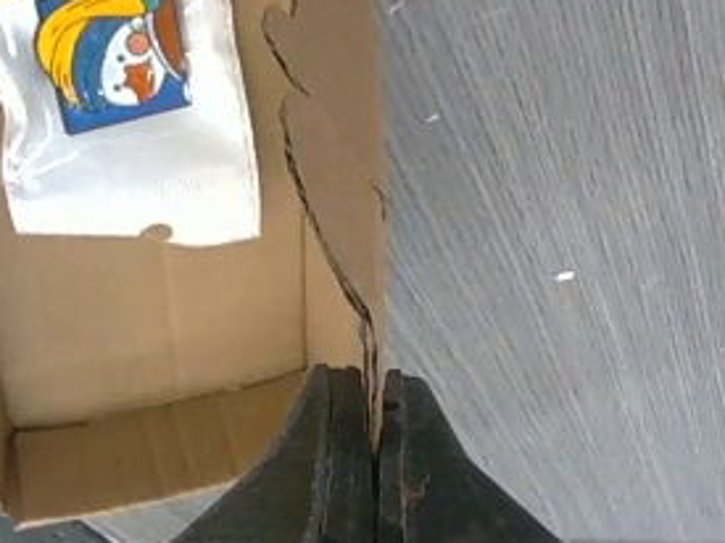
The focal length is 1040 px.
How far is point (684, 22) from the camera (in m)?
0.242
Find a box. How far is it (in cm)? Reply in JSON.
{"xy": [141, 394], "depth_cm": 25.9}
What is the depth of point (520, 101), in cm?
25.2
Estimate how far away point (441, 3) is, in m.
0.226
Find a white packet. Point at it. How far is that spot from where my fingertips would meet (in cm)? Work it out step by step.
Where the fingertips would meet: at (369, 396), depth: about 14.9 cm
White packet: at (117, 80), depth: about 20.0 cm
Ahead = object depth - fingertip depth = 20.0 - 14.9 = 5.1 cm
Right of the fingertips: about -5.0 cm
Down from the fingertips: about -5.5 cm
Distance = sqrt(ahead^2 + right^2 + down^2) = sqrt(5.1^2 + (-5.0)^2 + (-5.5)^2) = 9.0 cm
